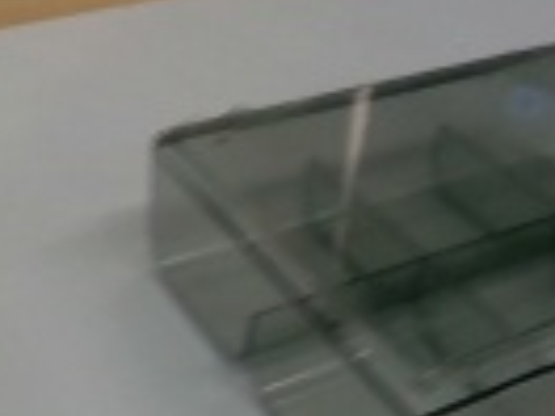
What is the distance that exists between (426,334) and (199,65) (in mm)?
188

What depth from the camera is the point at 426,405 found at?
0.685ft

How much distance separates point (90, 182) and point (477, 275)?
138 mm

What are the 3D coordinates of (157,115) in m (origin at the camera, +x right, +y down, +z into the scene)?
(-0.050, -0.038, 0.377)

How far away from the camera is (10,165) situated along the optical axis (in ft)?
1.09

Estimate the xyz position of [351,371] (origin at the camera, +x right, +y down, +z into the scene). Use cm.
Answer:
(1.8, 4.1, 23.1)

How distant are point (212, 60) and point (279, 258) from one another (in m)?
0.20

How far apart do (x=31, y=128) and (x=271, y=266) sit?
0.16m

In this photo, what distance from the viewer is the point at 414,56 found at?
0.45 meters

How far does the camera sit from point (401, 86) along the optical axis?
1.047 ft

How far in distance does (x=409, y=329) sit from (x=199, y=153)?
8.2 cm

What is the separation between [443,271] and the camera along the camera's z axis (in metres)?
0.29

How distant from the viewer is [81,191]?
326 mm

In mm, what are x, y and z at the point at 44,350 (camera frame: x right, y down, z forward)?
(-68, 42, 258)

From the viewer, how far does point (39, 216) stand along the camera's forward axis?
31.0 centimetres

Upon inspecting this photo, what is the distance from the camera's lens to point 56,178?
1.083 feet

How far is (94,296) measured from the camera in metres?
0.28
